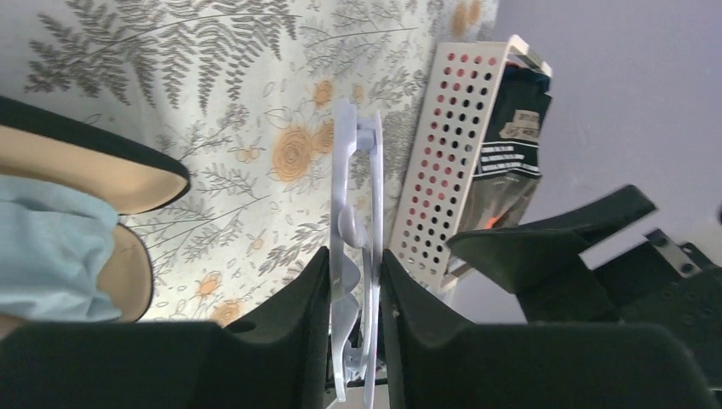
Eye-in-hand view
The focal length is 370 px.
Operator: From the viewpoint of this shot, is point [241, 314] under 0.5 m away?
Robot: yep
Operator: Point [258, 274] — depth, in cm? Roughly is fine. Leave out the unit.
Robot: 31
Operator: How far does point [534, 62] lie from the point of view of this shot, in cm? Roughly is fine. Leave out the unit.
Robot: 43
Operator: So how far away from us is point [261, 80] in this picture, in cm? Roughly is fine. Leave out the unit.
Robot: 25
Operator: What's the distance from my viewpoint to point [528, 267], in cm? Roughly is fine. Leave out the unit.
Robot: 23
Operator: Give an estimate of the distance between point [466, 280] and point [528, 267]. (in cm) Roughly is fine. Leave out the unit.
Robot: 56
